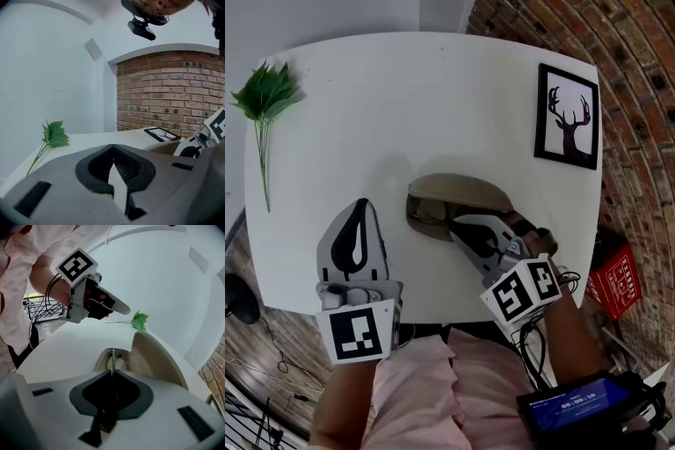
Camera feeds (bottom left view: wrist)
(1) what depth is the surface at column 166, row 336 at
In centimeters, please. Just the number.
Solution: 53.1
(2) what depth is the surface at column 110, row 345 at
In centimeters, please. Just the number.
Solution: 23.5
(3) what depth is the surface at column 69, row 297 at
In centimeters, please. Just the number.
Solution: 12.3
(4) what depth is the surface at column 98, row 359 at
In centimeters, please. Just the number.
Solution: 16.3
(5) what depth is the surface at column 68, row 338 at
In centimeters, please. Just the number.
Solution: 22.2
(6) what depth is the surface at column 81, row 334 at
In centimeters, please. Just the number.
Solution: 26.4
